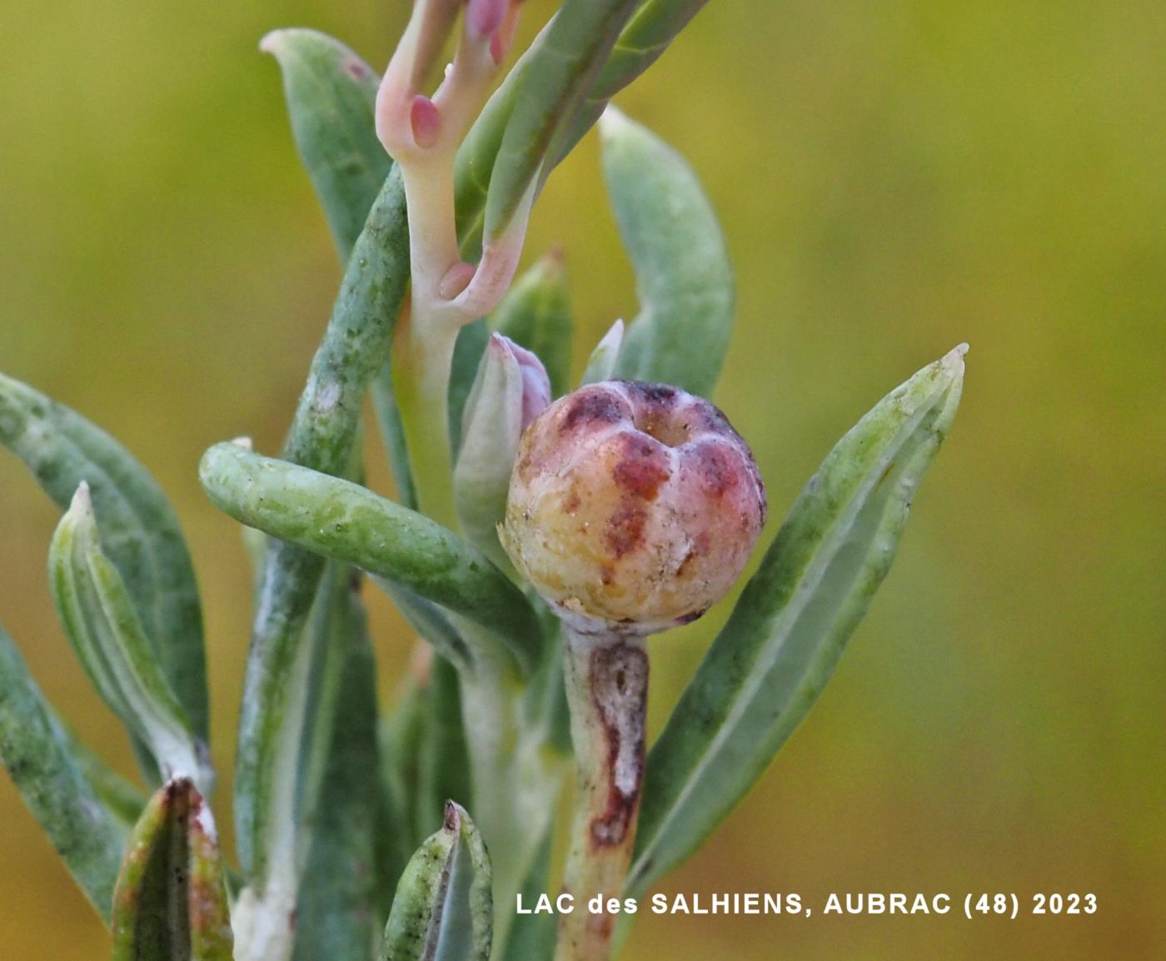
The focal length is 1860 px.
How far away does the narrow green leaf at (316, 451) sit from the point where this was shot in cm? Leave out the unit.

4.4

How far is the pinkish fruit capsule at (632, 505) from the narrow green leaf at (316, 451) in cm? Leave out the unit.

0.9

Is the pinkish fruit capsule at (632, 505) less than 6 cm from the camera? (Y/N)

Y

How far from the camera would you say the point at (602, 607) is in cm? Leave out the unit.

4.0

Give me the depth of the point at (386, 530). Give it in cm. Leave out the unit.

4.1

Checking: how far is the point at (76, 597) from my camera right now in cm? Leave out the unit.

4.4

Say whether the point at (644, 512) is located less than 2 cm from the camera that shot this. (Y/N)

N

